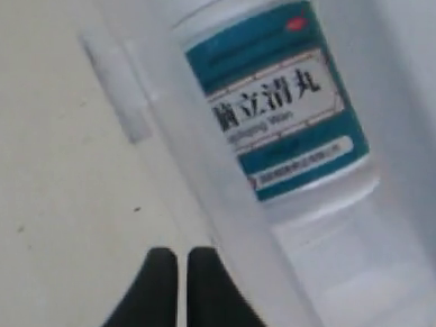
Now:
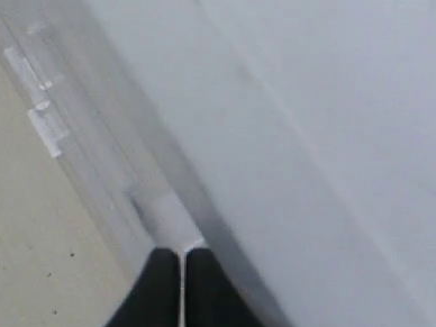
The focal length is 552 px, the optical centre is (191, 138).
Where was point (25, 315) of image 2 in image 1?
[56, 143]
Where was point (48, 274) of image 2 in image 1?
[79, 108]
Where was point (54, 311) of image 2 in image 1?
[84, 143]
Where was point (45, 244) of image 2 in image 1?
[77, 78]
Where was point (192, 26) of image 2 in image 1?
out of view
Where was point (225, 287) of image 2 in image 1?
on the gripper
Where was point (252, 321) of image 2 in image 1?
on the gripper
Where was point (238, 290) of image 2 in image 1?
on the gripper
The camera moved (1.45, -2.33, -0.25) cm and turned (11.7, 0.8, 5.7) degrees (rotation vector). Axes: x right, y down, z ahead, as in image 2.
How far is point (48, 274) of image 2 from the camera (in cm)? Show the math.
Match in image 1: (79, 108)
Lens distortion: small
Without the rotation = (79, 108) rotated by (-11.7, -0.8, -5.7) degrees = (73, 233)
Parallax in y = 233 - 274 = -41 px
Pixels from centre = 233 - 138 = 95 px
Depth = (focal length * move down - pixels from centre * move ahead) / parallax = (552 * (-2.33) - 95 * (-0.25)) / (-41) = (-1286.16 - (-23.75)) / (-41) = -1262.41 / (-41) = 30.8 cm
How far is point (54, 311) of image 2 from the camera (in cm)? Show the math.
Match in image 1: (84, 143)
Lens distortion: small
Without the rotation = (84, 143) rotated by (-11.7, -0.8, -5.7) degrees = (80, 269)
Parallax in y = 269 - 311 = -42 px
Pixels from centre = 269 - 138 = 131 px
Depth = (focal length * move down - pixels from centre * move ahead) / parallax = (552 * (-2.33) - 131 * (-0.25)) / (-42) = (-1286.16 - (-32.75)) / (-42) = -1253.41 / (-42) = 29.8 cm
